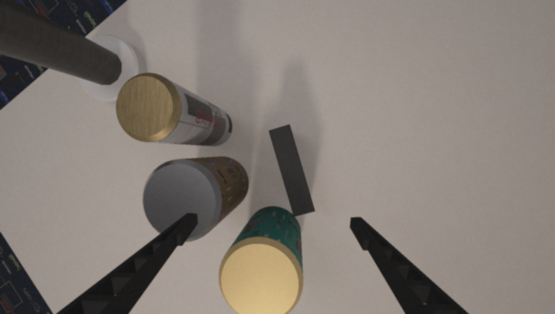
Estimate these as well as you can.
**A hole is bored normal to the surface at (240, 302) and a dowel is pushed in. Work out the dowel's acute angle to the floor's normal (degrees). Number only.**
0

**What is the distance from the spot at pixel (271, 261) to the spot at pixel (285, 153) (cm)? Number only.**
10.0

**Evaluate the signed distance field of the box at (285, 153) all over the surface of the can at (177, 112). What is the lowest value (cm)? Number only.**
5.9

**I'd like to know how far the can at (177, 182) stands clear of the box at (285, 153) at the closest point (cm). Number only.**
5.1

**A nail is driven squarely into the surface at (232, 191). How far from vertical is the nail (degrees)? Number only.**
90

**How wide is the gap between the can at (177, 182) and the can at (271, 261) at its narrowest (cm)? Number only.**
2.3

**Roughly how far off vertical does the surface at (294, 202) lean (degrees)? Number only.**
90

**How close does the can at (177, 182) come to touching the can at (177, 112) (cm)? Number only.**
1.4

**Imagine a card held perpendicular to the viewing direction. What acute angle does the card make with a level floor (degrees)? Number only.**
6

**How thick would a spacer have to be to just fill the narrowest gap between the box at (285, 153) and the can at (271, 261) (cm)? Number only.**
1.4

